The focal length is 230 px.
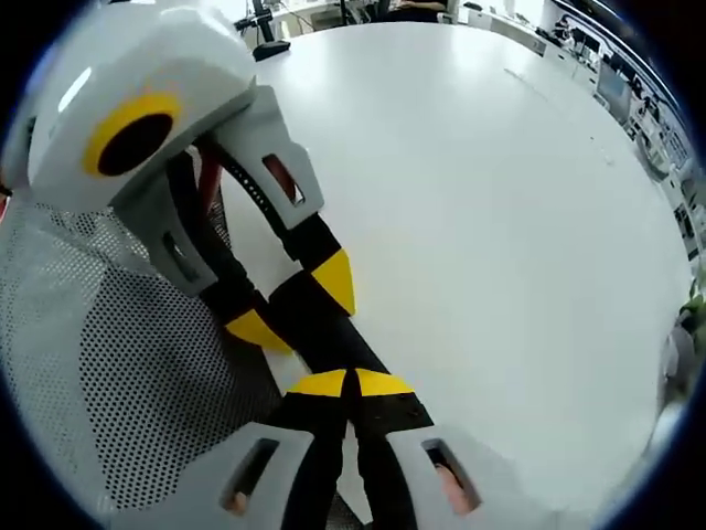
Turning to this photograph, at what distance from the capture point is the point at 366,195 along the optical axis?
7.45 inches

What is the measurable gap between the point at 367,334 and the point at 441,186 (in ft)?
0.458

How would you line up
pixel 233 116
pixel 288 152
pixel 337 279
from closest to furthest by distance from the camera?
pixel 233 116
pixel 288 152
pixel 337 279

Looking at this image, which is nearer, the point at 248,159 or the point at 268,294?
the point at 248,159

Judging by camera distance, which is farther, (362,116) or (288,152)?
(362,116)

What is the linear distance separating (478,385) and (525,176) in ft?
0.700

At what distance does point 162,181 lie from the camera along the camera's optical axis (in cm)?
6.7

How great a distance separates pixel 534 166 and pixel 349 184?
0.220 metres

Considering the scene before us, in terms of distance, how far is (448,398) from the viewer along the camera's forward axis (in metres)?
0.130

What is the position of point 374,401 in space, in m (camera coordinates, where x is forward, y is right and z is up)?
(0.077, 0.009, -0.052)

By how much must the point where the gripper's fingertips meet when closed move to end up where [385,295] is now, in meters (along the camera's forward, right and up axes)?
(0.032, 0.012, 0.034)

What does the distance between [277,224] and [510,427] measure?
21.4 centimetres

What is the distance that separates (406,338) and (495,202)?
145mm

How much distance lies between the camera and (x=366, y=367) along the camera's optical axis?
134 millimetres

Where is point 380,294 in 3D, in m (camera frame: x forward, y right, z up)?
(0.160, 0.020, -0.021)

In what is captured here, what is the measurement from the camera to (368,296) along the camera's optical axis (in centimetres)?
16.0

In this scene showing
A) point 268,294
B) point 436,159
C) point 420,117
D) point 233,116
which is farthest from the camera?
point 420,117

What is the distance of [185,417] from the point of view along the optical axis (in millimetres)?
96

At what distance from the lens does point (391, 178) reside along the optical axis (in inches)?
7.61

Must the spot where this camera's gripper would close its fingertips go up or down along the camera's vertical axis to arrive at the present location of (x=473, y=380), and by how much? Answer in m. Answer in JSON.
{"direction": "down", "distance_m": 0.026}

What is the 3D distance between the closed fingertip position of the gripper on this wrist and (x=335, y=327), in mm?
31

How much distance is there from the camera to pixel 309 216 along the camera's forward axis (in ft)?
0.353

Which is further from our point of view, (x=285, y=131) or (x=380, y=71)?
(x=380, y=71)

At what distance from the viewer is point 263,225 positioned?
0.187 m

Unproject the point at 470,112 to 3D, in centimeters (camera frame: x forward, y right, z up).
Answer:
(22.6, 15.5, 19.8)

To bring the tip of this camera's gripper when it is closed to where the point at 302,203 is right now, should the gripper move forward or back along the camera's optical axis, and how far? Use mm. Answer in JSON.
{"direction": "back", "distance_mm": 25}

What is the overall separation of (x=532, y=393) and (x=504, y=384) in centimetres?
3.3
